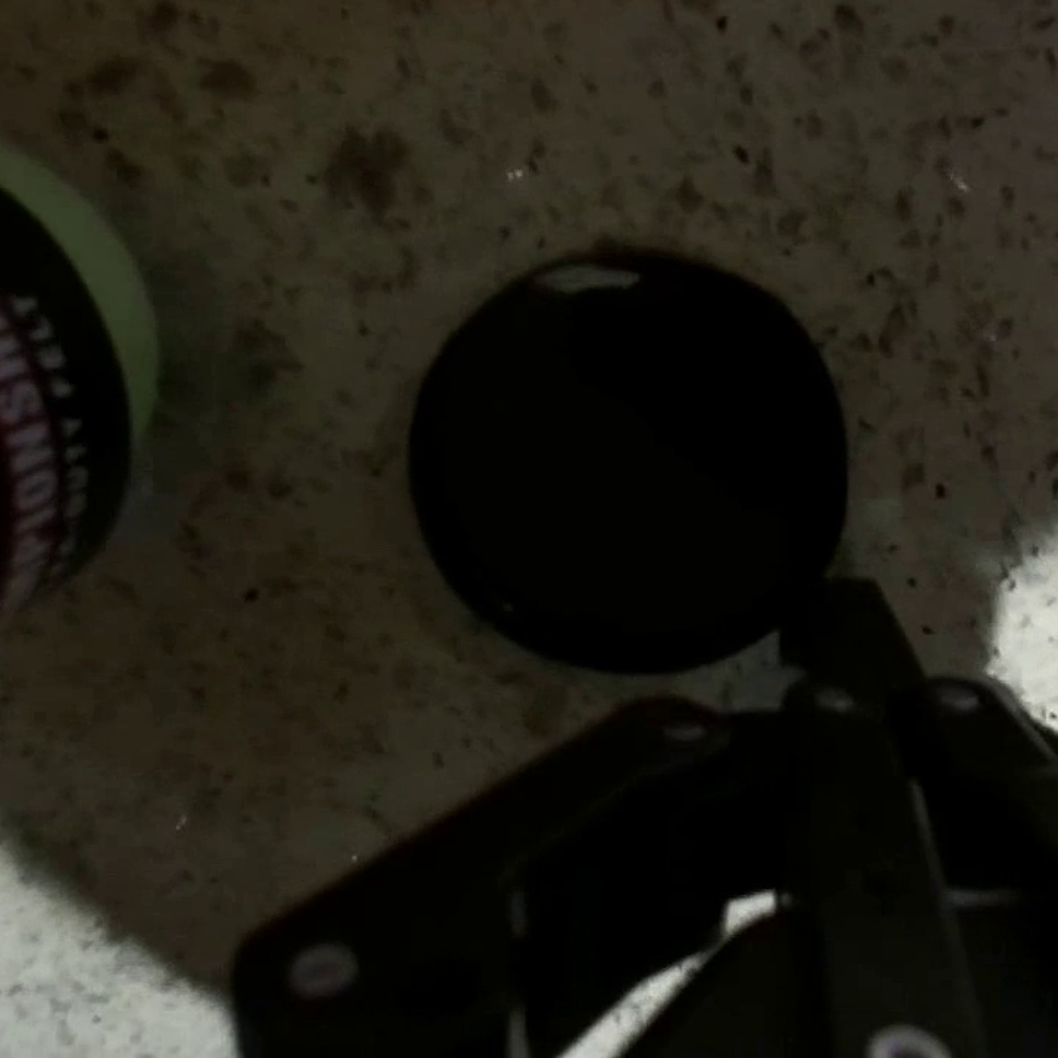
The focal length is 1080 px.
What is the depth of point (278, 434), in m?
0.20
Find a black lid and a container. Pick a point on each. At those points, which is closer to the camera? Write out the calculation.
Black lid: at (625, 465), depth ~ 18.2 cm
Container: at (19, 428), depth ~ 13.4 cm
Comparison: 13.4 < 18.2
Answer: container
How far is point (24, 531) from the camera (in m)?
0.14
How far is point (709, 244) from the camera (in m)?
0.18
